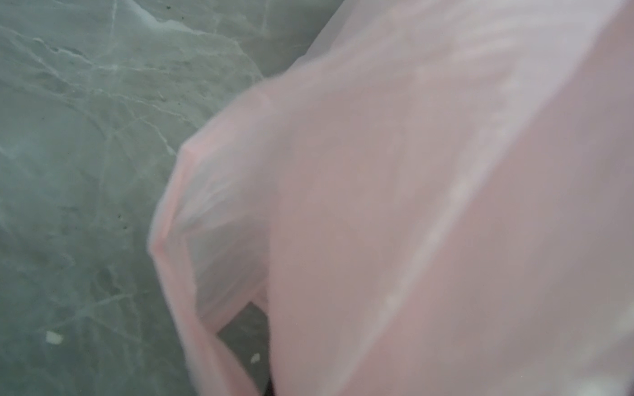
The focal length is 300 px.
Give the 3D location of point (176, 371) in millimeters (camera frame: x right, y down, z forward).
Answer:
(-50, 57, 111)

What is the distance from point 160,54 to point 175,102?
0.023m

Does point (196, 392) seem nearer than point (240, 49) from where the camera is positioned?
Yes

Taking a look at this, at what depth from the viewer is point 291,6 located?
0.470ft

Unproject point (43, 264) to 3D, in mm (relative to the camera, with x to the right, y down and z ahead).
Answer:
(-100, 22, 108)

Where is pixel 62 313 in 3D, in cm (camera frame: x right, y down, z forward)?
(-9.0, 3.8, 10.7)

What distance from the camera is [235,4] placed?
13.8cm

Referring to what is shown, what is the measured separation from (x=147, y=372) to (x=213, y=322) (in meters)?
0.026

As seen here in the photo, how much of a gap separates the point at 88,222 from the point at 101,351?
0.043 meters

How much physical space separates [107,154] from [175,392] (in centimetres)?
8.7

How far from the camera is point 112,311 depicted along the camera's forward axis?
0.361 ft

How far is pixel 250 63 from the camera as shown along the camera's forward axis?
5.29 inches

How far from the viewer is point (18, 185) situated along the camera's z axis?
110 mm

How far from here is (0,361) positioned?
102 mm

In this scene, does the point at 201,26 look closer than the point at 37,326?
No

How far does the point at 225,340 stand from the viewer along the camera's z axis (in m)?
0.116

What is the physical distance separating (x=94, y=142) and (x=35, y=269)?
0.157ft

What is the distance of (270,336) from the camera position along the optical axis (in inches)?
4.58

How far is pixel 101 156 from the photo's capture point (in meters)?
0.117

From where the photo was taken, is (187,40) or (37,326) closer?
(37,326)
